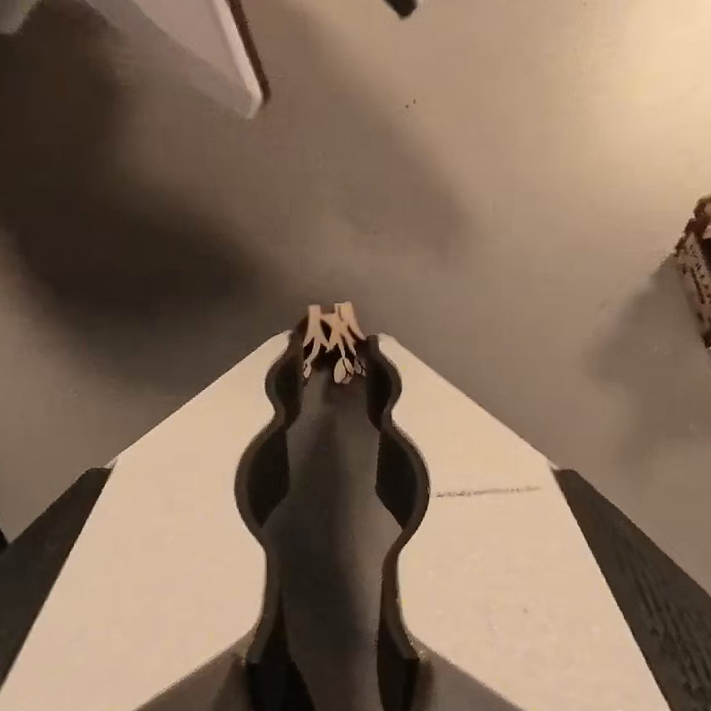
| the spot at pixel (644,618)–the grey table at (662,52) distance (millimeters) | 165 |
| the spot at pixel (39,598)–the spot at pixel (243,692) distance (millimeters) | 26 |
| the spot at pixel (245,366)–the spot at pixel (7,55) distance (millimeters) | 132 |
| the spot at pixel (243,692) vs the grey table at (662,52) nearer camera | spot at pixel (243,692) |
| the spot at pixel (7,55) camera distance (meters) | 0.19 |
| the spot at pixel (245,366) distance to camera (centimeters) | 12 |
